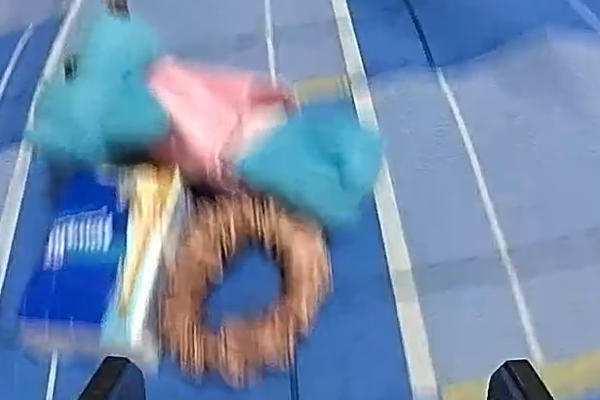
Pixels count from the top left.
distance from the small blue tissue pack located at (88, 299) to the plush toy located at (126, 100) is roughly 77mm
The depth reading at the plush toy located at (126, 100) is 222mm.
